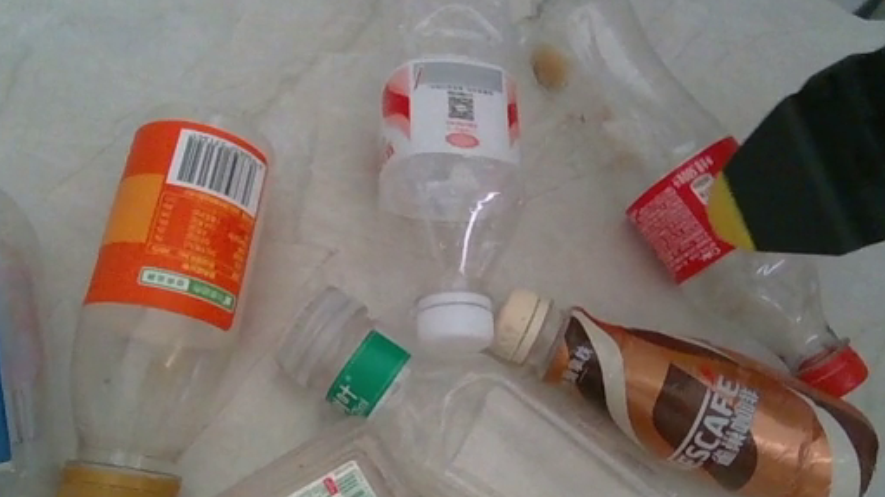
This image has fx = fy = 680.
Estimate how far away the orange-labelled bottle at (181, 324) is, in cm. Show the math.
True size ≈ 5.4 cm
Opposite edges: (86, 297), (234, 339)
Size in the image = sqrt((234 - 86)^2 + (339 - 297)^2) = 154 px
Distance = focal length * true size / size in the image = 680 * 5.4 / 154 = 23.8 cm
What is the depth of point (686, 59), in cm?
41.6
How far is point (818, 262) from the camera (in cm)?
38.3
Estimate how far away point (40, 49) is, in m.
0.323
